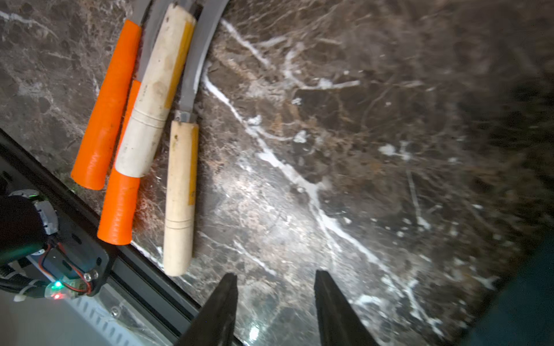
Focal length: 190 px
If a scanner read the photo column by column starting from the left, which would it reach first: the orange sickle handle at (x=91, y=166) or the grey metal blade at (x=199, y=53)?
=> the orange sickle handle
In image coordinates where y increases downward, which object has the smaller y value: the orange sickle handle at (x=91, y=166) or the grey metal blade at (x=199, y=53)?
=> the grey metal blade
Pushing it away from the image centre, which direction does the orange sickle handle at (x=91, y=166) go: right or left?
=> left
